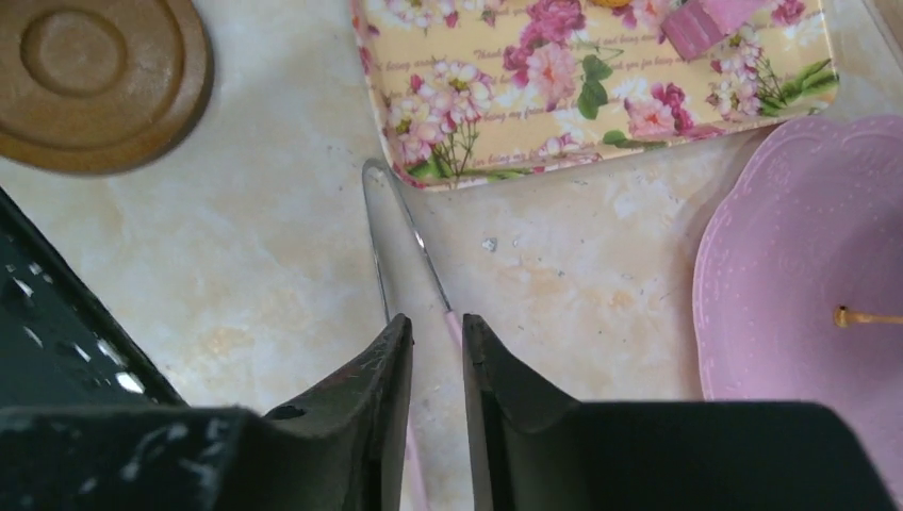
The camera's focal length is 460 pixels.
the pink cake block depth value - 25.2 cm
TCP lateral offset to the pink cake block - 14.4 cm to the right
